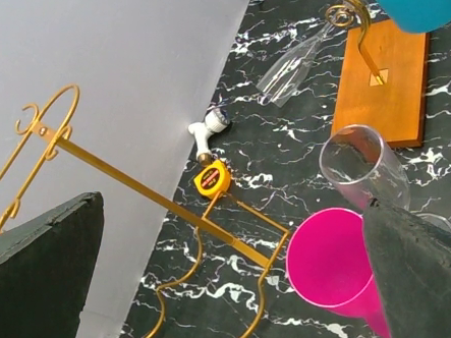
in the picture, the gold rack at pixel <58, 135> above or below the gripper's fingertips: above
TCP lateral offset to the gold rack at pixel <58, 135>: 15.3 centimetres left
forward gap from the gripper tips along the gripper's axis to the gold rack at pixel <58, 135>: 17.0 centimetres
